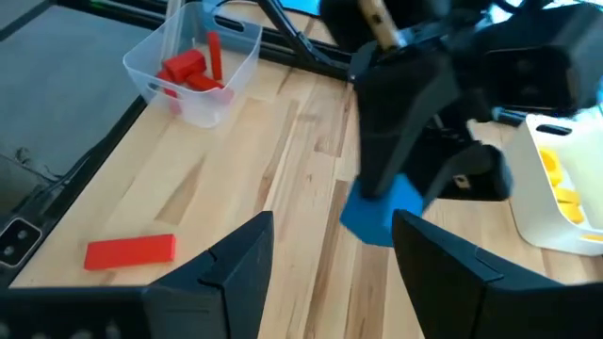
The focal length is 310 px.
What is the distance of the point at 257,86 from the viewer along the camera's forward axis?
540mm

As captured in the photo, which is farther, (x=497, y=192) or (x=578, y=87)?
(x=497, y=192)

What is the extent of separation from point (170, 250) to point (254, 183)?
13.9 centimetres

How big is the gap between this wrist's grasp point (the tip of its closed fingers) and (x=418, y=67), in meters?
0.103

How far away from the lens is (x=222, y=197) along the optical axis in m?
0.413

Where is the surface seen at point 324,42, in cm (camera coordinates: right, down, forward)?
(3.3, -25.3, 60.5)

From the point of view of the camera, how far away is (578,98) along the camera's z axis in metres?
0.161

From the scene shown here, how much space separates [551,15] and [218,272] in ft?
0.695

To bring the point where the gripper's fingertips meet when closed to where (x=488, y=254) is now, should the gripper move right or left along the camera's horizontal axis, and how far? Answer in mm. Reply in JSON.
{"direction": "right", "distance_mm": 32}

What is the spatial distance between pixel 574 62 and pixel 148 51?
49.6cm

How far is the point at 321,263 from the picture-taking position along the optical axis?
0.383m

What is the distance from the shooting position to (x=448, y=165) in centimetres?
18.7

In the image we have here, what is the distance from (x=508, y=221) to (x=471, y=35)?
37.5 centimetres

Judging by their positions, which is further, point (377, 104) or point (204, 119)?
point (204, 119)

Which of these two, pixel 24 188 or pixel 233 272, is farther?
pixel 24 188

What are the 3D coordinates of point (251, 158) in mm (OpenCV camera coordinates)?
(-84, -17, 453)

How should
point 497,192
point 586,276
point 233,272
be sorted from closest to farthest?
1. point 233,272
2. point 497,192
3. point 586,276

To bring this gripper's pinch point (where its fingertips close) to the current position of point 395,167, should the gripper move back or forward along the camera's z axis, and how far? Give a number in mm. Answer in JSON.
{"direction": "forward", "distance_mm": 48}

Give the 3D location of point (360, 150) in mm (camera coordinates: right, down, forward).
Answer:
(29, -11, 171)

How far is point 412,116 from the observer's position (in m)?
0.160

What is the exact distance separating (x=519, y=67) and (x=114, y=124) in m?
0.495

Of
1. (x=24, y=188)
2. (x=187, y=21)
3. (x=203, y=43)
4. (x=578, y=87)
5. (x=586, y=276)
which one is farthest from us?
(x=203, y=43)

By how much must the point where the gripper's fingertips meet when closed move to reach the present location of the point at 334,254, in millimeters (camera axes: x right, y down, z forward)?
(23, 90, 283)

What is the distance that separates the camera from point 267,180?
0.437 metres

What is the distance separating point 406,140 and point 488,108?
75 mm

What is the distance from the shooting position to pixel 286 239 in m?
0.394

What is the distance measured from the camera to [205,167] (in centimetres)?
43.4
